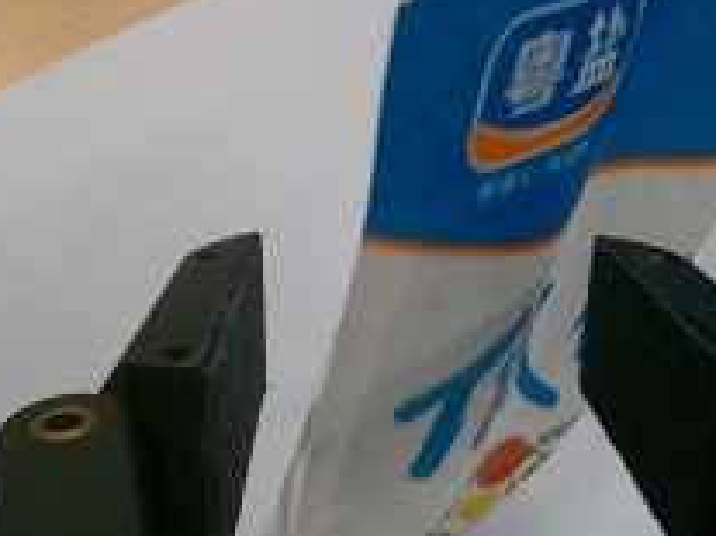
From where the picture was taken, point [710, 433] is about 3.0 in away.
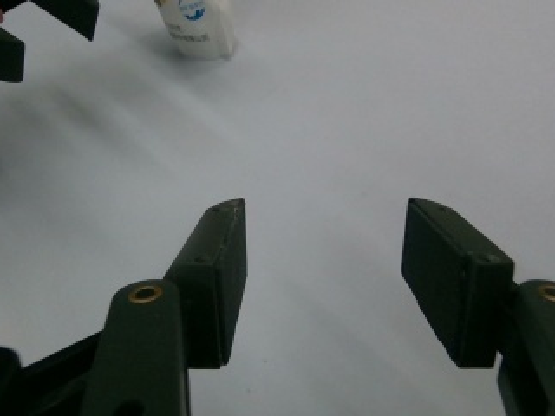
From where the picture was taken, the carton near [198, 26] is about 10.9 in away.
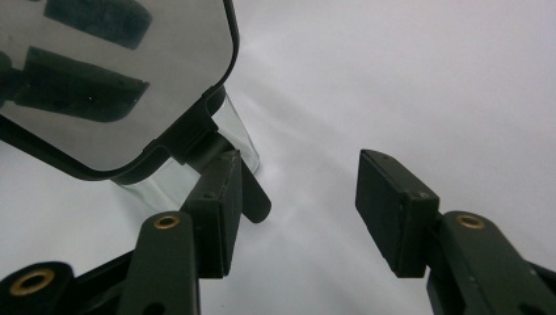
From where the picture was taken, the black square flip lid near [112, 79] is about 3.0 in away.
